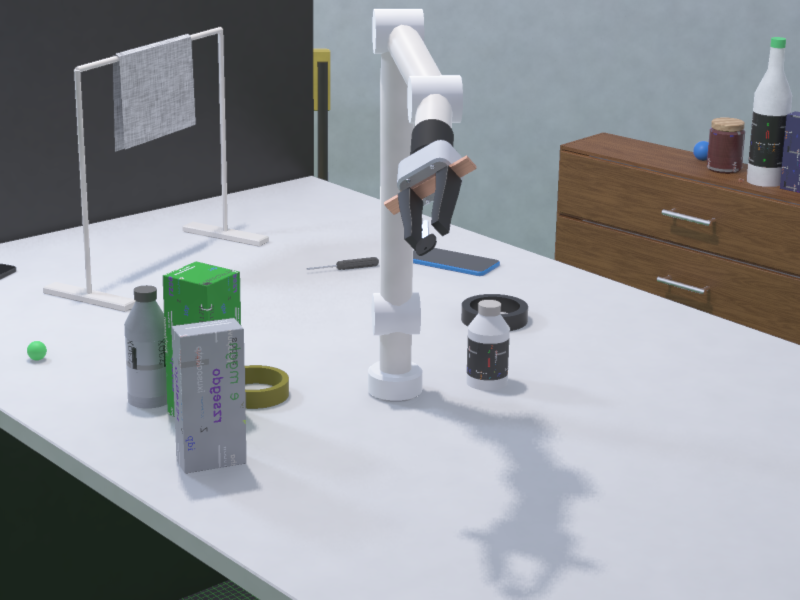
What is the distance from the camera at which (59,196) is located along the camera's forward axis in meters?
2.85

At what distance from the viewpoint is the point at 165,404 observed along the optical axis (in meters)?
2.17

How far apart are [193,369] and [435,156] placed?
0.39 meters

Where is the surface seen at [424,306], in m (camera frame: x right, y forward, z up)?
(0.038, 2.529, -0.010)

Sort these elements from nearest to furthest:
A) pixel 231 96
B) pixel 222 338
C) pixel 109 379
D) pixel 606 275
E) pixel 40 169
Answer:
pixel 222 338 → pixel 109 379 → pixel 40 169 → pixel 231 96 → pixel 606 275

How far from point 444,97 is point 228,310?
15.61 inches

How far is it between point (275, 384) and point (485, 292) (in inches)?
19.40

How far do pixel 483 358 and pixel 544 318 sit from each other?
0.30m

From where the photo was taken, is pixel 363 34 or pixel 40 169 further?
pixel 363 34

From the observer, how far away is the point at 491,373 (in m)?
2.22

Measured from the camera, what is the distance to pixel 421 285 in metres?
2.62

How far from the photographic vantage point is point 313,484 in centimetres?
195.4

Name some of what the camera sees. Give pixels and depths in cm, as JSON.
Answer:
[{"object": "phone", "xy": [456, 262], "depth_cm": 270.2}, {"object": "bottle", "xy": [488, 348], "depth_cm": 220.4}]

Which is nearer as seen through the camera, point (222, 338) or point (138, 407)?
point (222, 338)

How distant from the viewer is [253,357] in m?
2.33

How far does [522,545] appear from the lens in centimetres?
182.0

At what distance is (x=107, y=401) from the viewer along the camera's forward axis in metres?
2.17

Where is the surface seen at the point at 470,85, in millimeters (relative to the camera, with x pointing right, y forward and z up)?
(208, 4844, 634)
